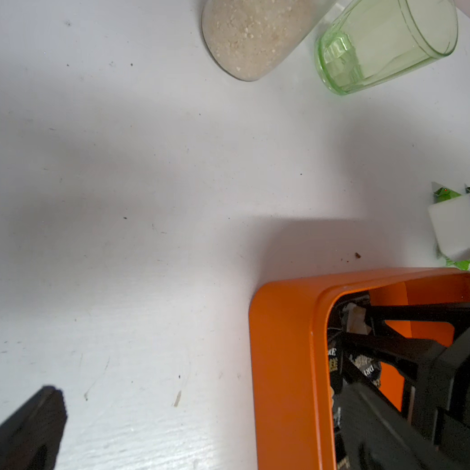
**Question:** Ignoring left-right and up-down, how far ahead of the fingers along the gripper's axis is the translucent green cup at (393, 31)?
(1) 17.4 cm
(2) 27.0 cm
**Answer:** (1) 17.4 cm

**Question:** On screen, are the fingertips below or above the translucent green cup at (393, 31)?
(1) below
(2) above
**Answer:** (1) below

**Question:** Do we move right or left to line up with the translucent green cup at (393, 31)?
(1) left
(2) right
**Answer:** (2) right

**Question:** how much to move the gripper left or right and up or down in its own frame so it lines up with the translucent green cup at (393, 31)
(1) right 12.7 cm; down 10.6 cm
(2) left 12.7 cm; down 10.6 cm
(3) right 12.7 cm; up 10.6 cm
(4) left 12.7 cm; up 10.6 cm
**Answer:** (3) right 12.7 cm; up 10.6 cm

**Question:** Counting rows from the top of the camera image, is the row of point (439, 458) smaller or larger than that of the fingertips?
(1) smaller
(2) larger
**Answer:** (2) larger

